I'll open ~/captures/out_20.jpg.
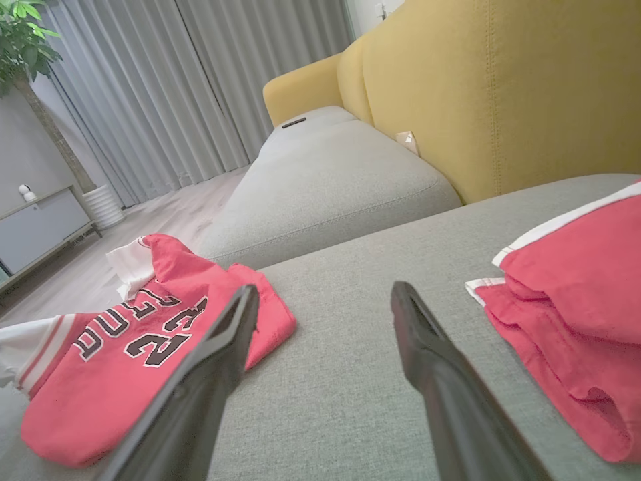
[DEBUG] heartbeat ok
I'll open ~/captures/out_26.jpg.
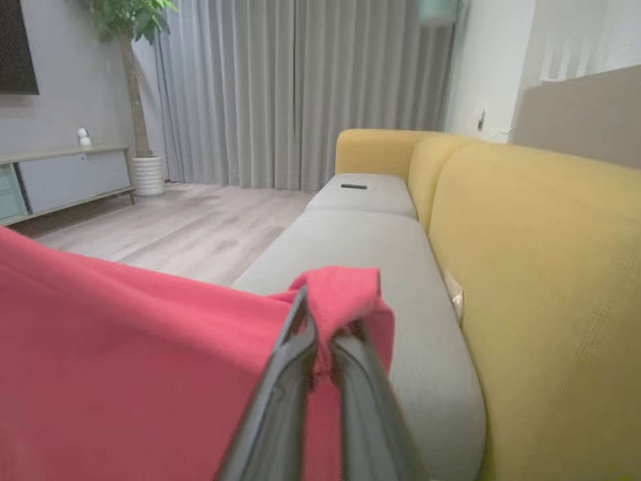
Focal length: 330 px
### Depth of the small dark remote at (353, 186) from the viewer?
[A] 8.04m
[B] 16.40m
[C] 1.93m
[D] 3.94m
[C]

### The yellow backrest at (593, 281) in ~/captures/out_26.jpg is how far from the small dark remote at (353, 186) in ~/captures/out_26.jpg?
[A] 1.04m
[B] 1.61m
[B]

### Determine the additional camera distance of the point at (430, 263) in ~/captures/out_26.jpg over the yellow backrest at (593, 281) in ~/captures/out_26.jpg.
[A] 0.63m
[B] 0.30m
[A]

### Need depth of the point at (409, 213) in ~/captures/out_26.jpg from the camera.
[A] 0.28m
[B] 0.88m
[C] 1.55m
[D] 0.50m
[C]

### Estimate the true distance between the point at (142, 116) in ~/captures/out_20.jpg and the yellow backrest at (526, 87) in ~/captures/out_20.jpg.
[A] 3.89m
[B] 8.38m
[A]

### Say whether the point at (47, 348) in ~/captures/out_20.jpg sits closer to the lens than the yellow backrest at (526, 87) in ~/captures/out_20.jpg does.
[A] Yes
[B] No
[A]

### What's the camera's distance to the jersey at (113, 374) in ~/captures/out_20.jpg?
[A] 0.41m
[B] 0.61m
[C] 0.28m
[C]

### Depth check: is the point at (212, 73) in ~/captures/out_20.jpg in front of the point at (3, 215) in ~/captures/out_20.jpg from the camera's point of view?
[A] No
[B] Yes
[A]

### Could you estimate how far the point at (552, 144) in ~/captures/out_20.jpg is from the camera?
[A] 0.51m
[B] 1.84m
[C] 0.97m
[A]

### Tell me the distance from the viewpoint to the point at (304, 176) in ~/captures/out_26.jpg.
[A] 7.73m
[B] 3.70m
[B]

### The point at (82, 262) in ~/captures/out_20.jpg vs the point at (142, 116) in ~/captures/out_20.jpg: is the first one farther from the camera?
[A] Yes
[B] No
[B]

